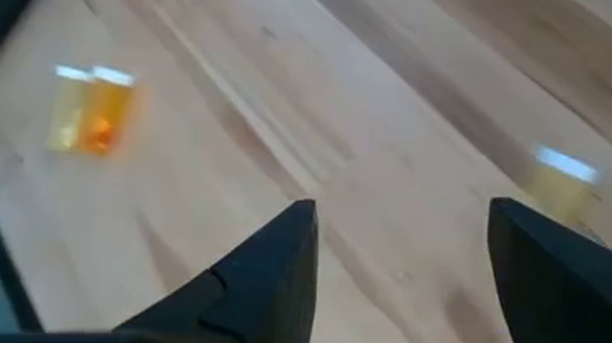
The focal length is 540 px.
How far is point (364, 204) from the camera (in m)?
0.30
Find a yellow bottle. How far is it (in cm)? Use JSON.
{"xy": [561, 181], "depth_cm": 25.3}
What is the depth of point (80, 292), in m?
0.38
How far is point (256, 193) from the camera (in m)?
0.33
